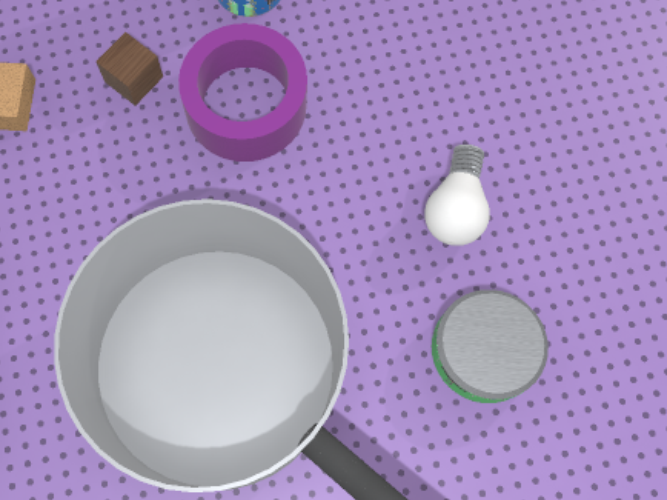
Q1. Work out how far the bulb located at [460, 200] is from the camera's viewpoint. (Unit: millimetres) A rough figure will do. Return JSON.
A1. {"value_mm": 682}

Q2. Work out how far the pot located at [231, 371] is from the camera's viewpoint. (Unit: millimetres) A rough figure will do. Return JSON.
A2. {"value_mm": 682}

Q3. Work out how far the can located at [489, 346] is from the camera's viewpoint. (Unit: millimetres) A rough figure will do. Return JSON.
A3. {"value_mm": 666}

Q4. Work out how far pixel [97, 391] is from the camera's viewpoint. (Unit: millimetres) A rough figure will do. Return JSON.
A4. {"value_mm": 663}

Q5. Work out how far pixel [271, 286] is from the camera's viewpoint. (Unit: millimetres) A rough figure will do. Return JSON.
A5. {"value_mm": 703}

